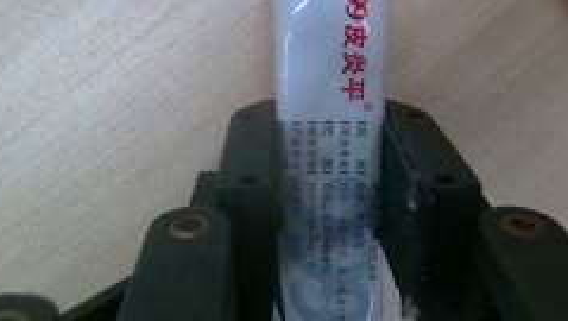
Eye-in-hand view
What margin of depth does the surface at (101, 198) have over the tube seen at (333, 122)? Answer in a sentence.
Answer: Taking the tube seen at (333, 122) as the reference, the surface at (101, 198) is farther away by 3 cm.
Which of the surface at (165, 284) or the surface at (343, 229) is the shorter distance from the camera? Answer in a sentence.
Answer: Of the surface at (165, 284) and the surface at (343, 229), the one in front from the camera's view is the surface at (165, 284).
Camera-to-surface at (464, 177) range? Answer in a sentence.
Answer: The camera is separated from the surface at (464, 177) by 8 cm.
